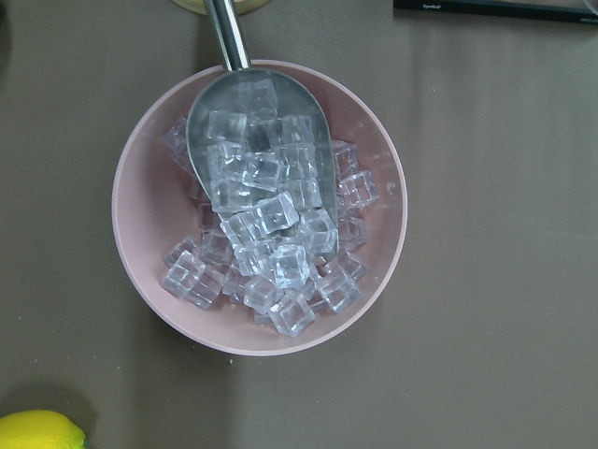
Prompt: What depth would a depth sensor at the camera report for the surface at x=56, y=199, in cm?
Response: 38.3 cm.

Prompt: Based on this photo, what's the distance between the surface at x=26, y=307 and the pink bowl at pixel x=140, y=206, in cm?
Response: 16.7 cm.

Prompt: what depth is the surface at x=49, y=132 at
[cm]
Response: 38.5 cm.

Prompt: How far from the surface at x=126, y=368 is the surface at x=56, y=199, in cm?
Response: 16.2 cm.

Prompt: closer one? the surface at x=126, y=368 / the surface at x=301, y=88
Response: The surface at x=301, y=88.

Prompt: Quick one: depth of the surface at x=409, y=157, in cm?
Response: 39.1 cm.

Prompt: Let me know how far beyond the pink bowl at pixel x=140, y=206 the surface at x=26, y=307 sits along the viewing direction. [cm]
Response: 6.6 cm.

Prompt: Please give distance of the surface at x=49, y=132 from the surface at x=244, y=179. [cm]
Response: 21.1 cm.

